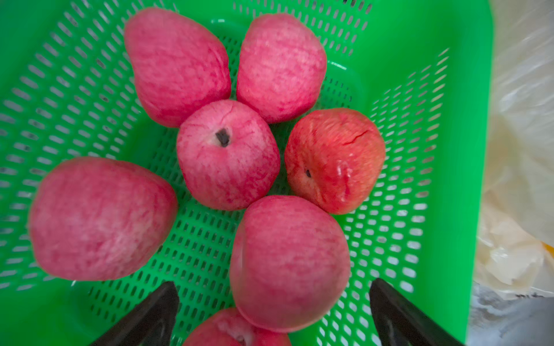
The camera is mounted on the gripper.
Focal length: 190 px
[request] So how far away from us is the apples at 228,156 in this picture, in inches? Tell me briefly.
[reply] From the viewpoint of this photo, the apples at 228,156 is 4.8 in away.
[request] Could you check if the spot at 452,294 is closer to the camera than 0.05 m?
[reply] No.
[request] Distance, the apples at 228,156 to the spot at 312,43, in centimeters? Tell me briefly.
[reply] distance from the apples at 228,156 to the spot at 312,43 is roughly 9.5 cm
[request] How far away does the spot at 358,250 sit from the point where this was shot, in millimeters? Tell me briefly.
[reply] The spot at 358,250 lies at roughly 150 mm from the camera.
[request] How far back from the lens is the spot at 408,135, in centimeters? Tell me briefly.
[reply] In camera coordinates, the spot at 408,135 has a depth of 14.3 cm.
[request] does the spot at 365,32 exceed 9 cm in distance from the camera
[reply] Yes.
